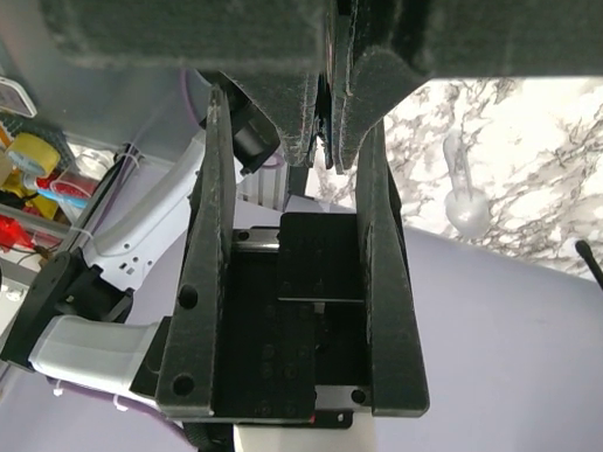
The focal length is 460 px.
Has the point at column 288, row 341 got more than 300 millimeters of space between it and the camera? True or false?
False
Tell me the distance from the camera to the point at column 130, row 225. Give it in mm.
497 millimeters
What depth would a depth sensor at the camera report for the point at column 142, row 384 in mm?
311 millimeters
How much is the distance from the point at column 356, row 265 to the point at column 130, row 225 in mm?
352 millimeters
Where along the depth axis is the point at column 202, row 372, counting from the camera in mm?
174 millimeters
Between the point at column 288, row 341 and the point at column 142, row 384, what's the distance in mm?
164 millimeters
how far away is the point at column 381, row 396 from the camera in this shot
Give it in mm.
173 millimeters
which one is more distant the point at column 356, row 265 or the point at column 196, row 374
The point at column 356, row 265
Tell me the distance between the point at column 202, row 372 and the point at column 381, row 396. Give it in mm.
68 millimeters
